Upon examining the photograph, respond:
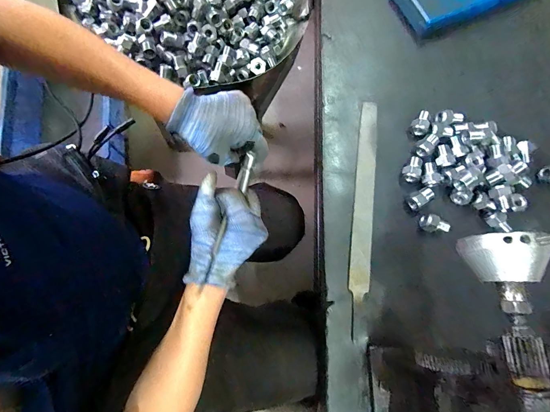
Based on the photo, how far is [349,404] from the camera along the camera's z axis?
0.35m

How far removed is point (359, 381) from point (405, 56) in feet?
1.44

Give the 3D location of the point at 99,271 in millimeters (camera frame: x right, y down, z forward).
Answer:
(-222, 82, 380)

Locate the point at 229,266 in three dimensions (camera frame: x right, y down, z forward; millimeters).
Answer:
(-50, 65, 331)

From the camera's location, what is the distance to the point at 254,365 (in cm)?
39.1

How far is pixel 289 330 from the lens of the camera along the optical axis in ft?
1.35

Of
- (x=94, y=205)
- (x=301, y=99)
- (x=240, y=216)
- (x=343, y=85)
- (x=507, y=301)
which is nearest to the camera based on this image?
(x=507, y=301)

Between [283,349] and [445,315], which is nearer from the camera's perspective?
[445,315]

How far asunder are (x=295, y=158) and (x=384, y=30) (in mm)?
575

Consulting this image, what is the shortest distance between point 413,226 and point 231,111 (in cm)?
26.5

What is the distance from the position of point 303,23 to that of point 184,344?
500 millimetres

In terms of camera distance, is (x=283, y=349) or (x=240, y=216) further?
(x=283, y=349)

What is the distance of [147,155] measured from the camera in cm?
95.8

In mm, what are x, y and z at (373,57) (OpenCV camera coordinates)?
(147, -223, 457)

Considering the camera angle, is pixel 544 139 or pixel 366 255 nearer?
pixel 366 255

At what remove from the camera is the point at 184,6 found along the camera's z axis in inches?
16.11

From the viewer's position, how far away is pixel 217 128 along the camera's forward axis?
1.092 feet

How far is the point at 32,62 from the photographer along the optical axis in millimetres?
281

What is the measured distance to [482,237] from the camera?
21.5cm

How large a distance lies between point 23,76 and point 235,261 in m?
0.98

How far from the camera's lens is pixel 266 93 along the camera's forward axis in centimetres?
60.6

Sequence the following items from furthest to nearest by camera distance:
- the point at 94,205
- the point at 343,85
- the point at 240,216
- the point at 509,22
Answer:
the point at 509,22
the point at 343,85
the point at 94,205
the point at 240,216

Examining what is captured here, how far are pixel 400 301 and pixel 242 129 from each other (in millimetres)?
271
